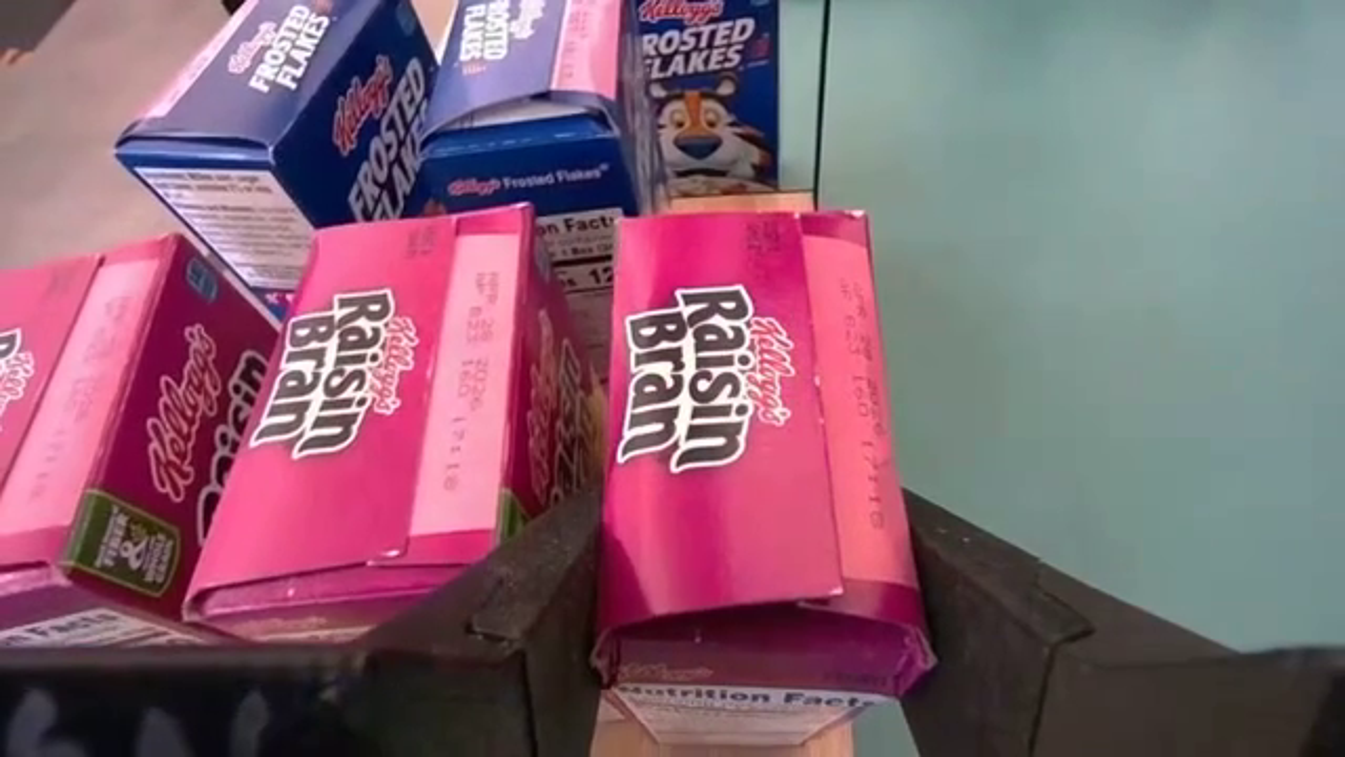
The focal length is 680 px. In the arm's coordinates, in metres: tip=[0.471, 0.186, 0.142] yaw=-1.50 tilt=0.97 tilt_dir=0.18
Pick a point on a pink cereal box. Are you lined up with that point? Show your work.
Pink cereal box: pixel (747, 453)
Going straight down, the gripper lands at: (741, 505)
Gap right in the picture ≈ 0.002 m
Gap up in the picture ≈ -0.007 m, ignoring height (the point only appears above the landing spot because of the viewpoint)
Picture right, in the arm's axes = (cos(yaw), sin(yaw)) = (cos(-1.50), sin(-1.50)) = (0.071, -0.997)
Picture up, in the arm's axes = (-sin(yaw), cos(yaw)) = (0.997, 0.071)
Move = gap right × picture right + gap up × picture up = 0.002 × (0.071, -0.997) + (-0.007) × (0.997, 0.071) = (-0.007, -0.002) m
Target = tip + move = (0.471, 0.186) + (-0.007, -0.002) = (0.464, 0.184) m
Distance to move = √((-0.007)² + (-0.002)²) = 0.007 m
Lined up (within 0.02 m)? 0.007 < 0.02, so yes
